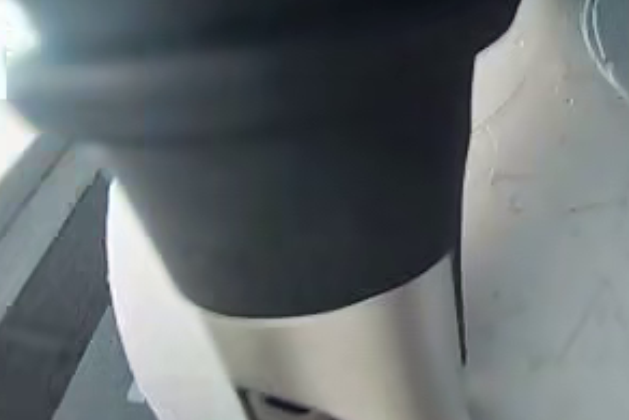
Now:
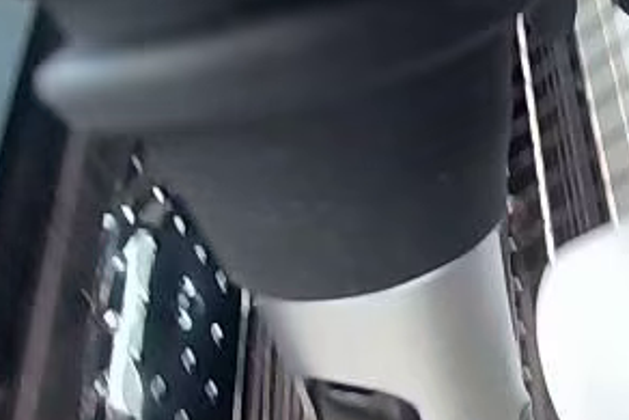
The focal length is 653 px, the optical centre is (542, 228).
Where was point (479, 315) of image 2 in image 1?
on the gripper
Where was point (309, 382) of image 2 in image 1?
on the gripper
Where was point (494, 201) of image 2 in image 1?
on the gripper
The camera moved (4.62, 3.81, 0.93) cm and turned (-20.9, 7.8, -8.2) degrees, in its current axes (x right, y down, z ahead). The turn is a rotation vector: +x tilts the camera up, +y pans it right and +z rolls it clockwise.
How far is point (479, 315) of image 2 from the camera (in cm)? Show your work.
Match in image 1: it moves with the camera, so can't triangulate
Estimated depth ≈ 7.3 cm
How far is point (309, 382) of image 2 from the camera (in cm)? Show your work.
Match in image 1: it moves with the camera, so can't triangulate
Estimated depth ≈ 7.3 cm
